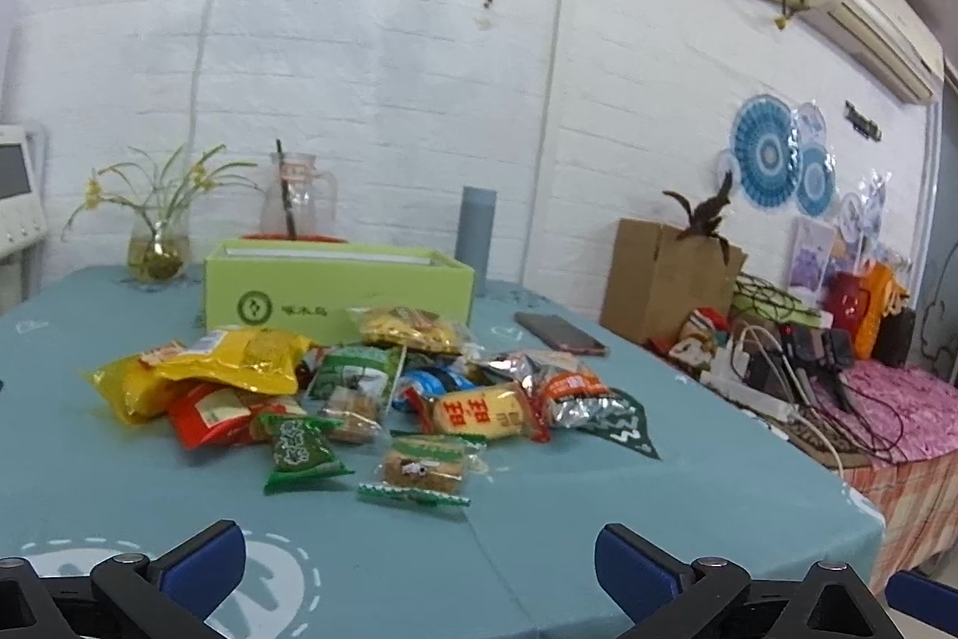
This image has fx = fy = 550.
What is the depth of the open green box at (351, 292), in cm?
57.4
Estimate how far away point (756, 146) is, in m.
1.127
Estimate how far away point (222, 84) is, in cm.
81.6
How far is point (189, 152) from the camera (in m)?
0.849
